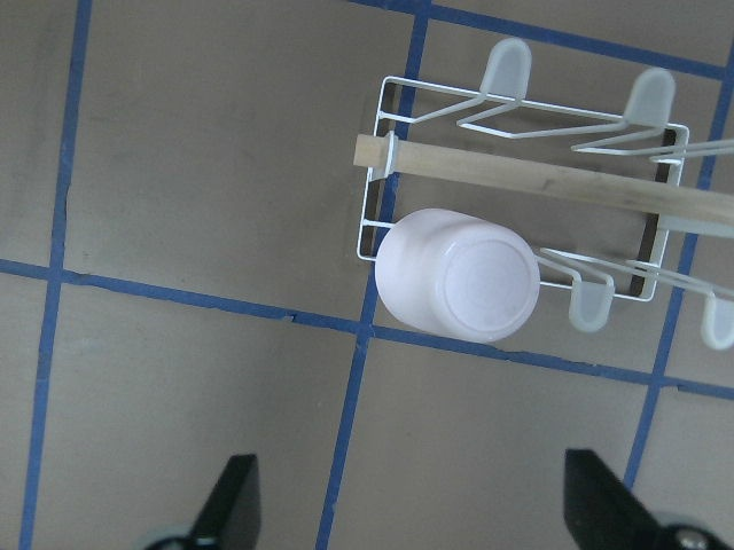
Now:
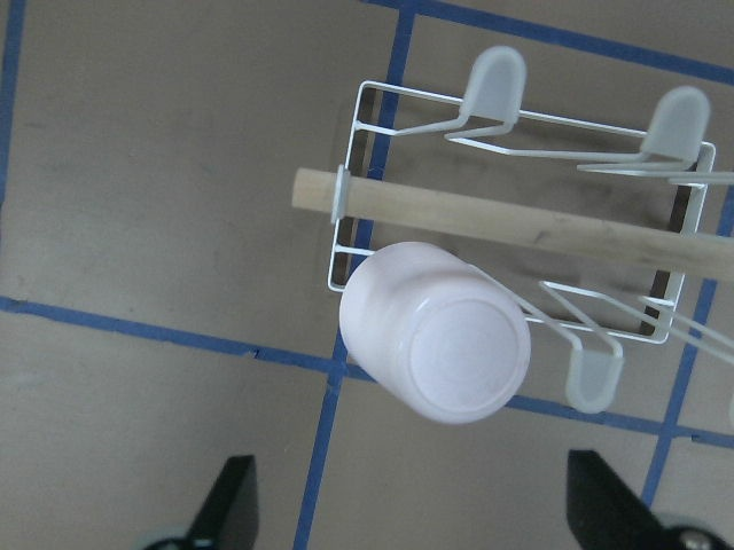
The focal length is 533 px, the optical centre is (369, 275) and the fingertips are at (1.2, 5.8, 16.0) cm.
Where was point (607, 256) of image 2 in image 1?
[598, 199]
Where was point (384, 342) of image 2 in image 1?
[420, 281]
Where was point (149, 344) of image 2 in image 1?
[198, 311]
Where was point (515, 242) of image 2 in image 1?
[527, 190]
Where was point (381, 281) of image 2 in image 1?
[414, 235]
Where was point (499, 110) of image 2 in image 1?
[511, 89]
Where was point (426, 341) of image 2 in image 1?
[457, 275]
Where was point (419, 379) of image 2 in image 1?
[452, 305]
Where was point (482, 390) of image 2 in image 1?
[502, 314]
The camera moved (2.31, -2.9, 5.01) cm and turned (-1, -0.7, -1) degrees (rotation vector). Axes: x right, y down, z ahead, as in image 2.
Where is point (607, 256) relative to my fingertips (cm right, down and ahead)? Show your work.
Same point in image 1: (598, 199)
Lens distortion: small
Corrected for the turn = (598, 199) rotated by (1, 0.7, 1) degrees = (608, 193)
Parallax in y = 193 − 256 = -63 px
Pixels from centre = 193 − 275 = -82 px
Depth = (focal length × move down − pixels from centre × move ahead) / parallax = (533 × (-2.9) − (-82) × 5.01) / (-63) = (-1545.7 − (-410.82)) / (-63) = -1134.88 / (-63) = 18.0 cm
Right of the camera = (x − centre x) × depth / focal length = (607 − 369) × 18.0 / 533 = 8.0 cm
Down from the camera = (y − centre y) × depth / focal length = (256 − 275) × 18.0 / 533 = -0.6 cm
Offset = (right, down, depth) − fingertips = (8.0, -0.6, 18.0) − (1.2, 5.8, 16.0) = (6.8, -6.4, 2.0) cm
Between the fingers? no
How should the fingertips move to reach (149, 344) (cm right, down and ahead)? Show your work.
Same point in image 1: (198, 311)
Lens distortion: small
Corrected for the turn = (198, 311) rotated by (1, 0.7, 1) degrees = (205, 299)
Parallax in x = 205 − 149 = 56 px
Pixels from centre = 205 − 369 = -164 px
Depth = (focal length × move right − pixels from centre × move ahead) / parallax = (533 × 2.31 − (-164) × 5.01) / 56 = (1231.23 − (-821.64)) / 56 = 2052.87 / 56 = 36.7 cm
Right of the camera = (x − centre x) × depth / focal length = (149 − 369) × 36.7 / 533 = -15.1 cm
Down from the camera = (y − centre y) × depth / focal length = (344 − 275) × 36.7 / 533 = 4.8 cm
Offset = (right, down, depth) − fingertips = (-15.1, 4.8, 36.7) − (1.2, 5.8, 16.0) = (-16.3, -1.0, 20.7) cm
Between the fingers? no
